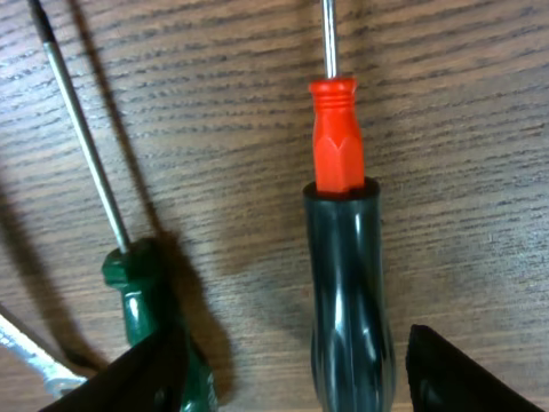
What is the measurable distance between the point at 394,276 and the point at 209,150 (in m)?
0.061

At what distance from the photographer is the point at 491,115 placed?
8.3cm

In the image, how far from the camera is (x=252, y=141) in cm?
9.4

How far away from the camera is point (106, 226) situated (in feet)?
0.361

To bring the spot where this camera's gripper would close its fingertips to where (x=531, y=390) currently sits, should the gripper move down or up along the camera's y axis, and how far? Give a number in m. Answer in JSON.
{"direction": "down", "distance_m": 0.023}

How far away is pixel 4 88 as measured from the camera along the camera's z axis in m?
0.098

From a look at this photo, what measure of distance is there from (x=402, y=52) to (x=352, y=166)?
2.9 centimetres

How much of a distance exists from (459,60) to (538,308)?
0.238 ft

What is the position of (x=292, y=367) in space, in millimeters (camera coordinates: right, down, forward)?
(6, 53, 120)

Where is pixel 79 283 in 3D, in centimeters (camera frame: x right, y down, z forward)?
(-6.1, 2.4, 11.9)

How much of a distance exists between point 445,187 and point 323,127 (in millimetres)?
37

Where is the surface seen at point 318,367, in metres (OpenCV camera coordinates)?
(0.012, 0.043, 0.098)

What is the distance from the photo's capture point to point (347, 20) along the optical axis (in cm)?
8.1

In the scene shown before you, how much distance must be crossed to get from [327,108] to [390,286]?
0.182ft

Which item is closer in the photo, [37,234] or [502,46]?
[502,46]

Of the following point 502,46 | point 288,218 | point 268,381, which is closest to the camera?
point 502,46

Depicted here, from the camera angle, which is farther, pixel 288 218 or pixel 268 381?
pixel 268 381

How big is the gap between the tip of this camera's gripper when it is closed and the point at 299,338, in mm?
22

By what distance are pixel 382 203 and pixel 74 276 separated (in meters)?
0.096

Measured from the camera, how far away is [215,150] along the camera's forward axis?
0.096 meters

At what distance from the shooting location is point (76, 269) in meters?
0.118

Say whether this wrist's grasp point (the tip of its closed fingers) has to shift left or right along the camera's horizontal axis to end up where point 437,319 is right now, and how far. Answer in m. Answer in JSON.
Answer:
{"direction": "right", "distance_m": 0.042}

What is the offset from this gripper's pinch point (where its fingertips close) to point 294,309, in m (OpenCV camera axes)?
(0.001, -0.003, 0.017)

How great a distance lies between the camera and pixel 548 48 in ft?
0.250

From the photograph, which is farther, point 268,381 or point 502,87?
point 268,381

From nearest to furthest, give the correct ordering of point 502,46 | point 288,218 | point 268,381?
point 502,46 < point 288,218 < point 268,381

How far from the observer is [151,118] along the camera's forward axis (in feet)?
0.314
